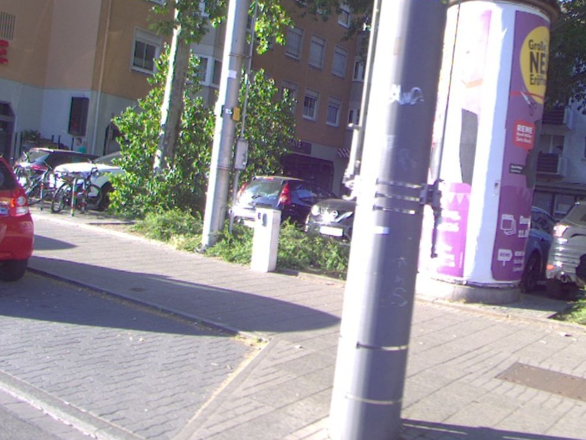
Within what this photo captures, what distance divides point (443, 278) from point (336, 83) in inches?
1139

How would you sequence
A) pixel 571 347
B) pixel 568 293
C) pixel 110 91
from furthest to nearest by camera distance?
pixel 110 91 → pixel 568 293 → pixel 571 347

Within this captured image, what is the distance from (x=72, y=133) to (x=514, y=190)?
66.5 feet

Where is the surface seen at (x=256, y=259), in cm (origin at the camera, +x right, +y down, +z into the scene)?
(-52, 56, 955)

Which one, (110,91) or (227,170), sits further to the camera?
(110,91)

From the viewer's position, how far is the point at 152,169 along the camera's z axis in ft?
50.0

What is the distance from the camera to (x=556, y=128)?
3578 cm

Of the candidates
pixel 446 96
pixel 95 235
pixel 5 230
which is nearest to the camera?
pixel 446 96

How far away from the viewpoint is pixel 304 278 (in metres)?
9.24

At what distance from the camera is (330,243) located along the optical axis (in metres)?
10.4

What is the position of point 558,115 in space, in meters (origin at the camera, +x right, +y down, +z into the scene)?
(15.59, -5.88, 35.19)

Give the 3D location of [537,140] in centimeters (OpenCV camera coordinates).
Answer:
(326, -103, 803)

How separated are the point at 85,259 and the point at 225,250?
206 cm

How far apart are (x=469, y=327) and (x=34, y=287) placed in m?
4.95

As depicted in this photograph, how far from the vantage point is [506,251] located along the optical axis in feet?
25.9

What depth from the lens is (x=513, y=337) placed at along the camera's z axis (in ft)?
21.6

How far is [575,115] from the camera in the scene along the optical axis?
117 feet

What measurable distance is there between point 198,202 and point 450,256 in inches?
326

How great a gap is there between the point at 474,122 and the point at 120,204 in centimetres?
987

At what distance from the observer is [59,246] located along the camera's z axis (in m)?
10.5

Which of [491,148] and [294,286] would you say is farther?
[294,286]

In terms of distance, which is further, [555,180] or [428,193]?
[555,180]

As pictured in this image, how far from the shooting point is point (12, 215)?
24.4 feet
